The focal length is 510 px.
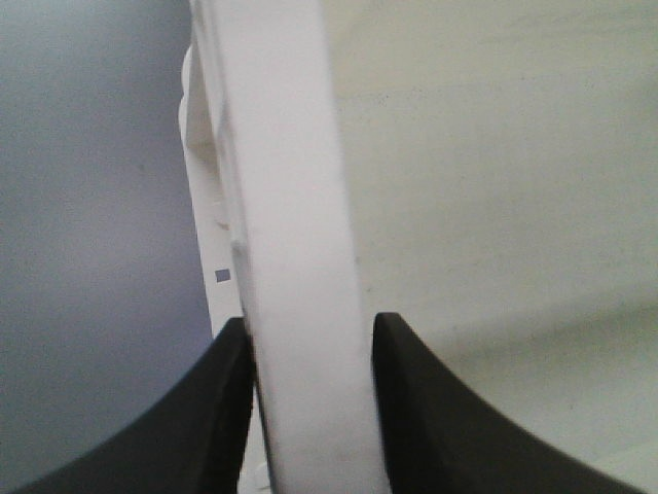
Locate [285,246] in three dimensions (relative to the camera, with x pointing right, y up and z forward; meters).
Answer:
(-0.005, -0.004, 0.087)

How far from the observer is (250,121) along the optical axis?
88mm

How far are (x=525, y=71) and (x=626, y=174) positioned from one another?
109 mm

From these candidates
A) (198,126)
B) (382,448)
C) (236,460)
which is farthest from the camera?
(198,126)

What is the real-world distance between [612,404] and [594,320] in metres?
0.057

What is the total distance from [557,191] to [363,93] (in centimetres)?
14.9

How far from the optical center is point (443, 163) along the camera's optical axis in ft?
1.053

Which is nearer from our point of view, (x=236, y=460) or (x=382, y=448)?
(x=382, y=448)

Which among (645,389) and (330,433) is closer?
(330,433)

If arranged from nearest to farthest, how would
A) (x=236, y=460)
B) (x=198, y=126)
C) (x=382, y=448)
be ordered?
(x=382, y=448)
(x=236, y=460)
(x=198, y=126)

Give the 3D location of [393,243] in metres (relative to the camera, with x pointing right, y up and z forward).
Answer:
(0.048, -0.012, 0.311)

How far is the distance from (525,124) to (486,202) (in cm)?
5.9

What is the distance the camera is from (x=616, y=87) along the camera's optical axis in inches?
13.85

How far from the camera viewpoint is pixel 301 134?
3.50 inches

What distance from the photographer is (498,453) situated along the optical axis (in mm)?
66

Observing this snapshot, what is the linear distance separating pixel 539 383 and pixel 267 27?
12.34 inches

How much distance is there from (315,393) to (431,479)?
28 millimetres

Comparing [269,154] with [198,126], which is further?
[198,126]

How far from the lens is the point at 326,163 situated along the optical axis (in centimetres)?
8.9

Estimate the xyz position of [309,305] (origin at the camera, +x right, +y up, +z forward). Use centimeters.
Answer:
(-0.1, -1.4, 8.6)

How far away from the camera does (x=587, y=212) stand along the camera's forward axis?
0.347 metres

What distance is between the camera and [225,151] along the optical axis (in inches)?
3.56

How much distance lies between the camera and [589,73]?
0.346 metres
